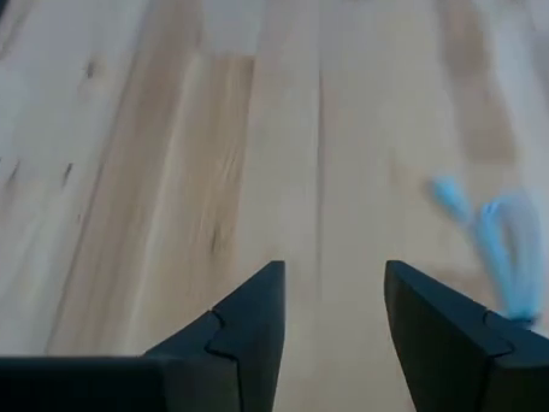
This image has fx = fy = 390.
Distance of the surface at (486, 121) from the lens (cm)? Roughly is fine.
Around 25 cm.
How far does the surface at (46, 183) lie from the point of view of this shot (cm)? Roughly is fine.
Around 22 cm.
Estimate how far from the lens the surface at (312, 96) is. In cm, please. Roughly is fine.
Around 25 cm.
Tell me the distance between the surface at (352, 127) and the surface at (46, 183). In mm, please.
Around 177 mm.
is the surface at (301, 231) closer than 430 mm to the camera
Yes.
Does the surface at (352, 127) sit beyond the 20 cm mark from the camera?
Yes.
